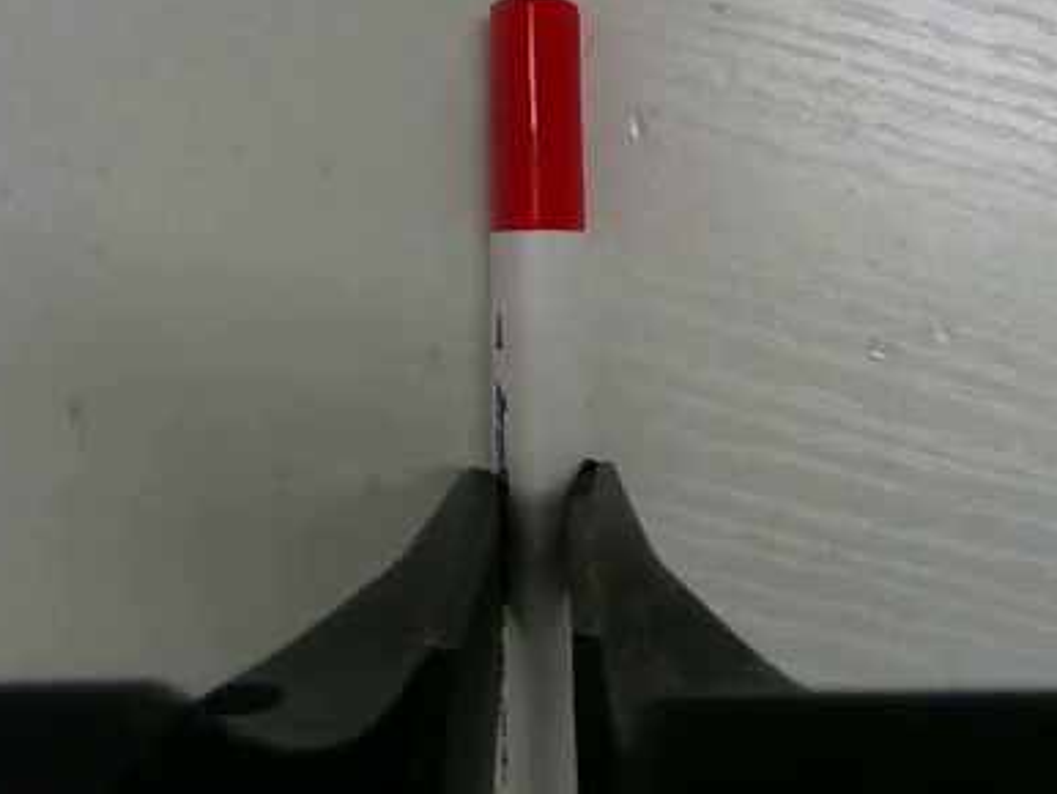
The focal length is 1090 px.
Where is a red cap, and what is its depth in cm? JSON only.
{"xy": [535, 206], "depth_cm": 14.3}
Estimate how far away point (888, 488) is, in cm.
15.2
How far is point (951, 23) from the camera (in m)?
0.146
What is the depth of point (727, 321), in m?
0.150
